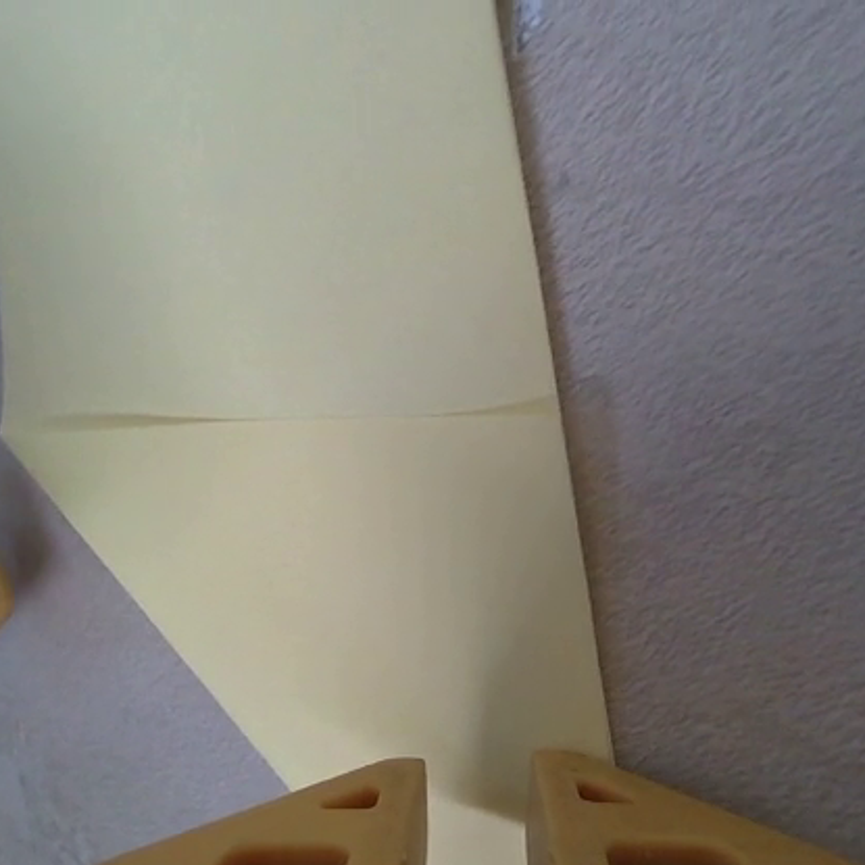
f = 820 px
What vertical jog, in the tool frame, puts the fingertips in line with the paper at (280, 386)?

3.8cm up

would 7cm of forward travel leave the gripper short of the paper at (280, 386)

no

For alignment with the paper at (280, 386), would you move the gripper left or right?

left

